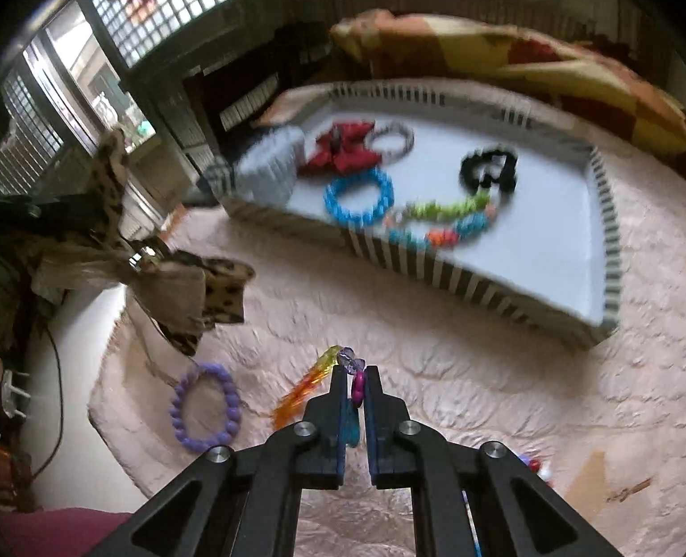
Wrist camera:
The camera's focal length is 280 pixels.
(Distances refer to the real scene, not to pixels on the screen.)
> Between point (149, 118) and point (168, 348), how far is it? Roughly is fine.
119cm
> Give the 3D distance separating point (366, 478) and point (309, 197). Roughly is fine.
22cm
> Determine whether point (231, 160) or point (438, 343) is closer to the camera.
point (438, 343)
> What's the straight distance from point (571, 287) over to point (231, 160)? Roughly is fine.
37cm
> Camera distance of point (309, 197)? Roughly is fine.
24cm
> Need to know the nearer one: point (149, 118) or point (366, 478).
point (366, 478)
